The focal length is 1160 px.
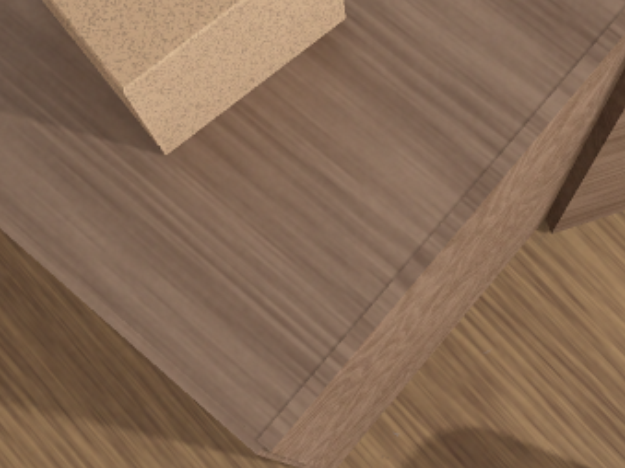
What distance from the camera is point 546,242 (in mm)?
739

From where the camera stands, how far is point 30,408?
2.424ft

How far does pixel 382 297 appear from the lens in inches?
14.90

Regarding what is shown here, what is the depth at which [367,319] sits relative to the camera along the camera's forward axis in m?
0.377

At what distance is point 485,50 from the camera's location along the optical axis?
395 millimetres

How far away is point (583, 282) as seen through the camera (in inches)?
28.78
